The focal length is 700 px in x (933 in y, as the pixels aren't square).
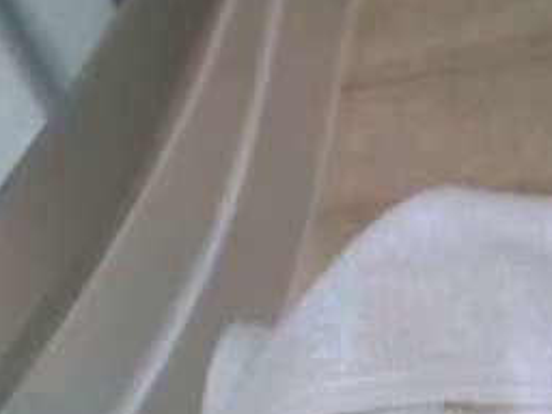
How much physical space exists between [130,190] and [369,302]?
237 mm

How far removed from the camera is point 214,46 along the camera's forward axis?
0.488 m

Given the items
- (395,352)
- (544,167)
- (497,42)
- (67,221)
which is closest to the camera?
(395,352)

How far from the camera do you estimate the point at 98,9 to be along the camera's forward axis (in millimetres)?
439

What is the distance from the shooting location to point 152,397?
0.434 m

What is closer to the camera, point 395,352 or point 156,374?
point 395,352

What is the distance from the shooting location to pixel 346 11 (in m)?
0.695

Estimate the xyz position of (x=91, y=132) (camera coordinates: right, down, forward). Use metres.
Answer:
(-0.095, -0.028, 0.410)

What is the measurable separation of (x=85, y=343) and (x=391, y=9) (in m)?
0.399

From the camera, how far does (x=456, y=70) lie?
601 millimetres

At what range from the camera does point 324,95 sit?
62.5cm

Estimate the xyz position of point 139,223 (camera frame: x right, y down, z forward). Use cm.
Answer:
(-7.5, 0.8, 42.5)

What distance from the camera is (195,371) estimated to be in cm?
45.6

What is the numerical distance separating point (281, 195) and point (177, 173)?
0.109 metres

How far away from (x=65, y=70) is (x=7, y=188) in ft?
0.206

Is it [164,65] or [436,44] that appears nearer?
[164,65]

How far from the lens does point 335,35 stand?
2.171 ft

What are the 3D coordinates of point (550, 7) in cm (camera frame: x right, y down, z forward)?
(23.8, -13.1, 59.7)

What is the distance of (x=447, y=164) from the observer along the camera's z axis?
54.6 cm

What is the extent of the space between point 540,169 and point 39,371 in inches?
13.74

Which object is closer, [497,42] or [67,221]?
[67,221]

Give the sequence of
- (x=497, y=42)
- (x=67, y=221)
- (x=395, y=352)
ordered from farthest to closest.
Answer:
(x=497, y=42) > (x=67, y=221) > (x=395, y=352)

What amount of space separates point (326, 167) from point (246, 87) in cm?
10.9
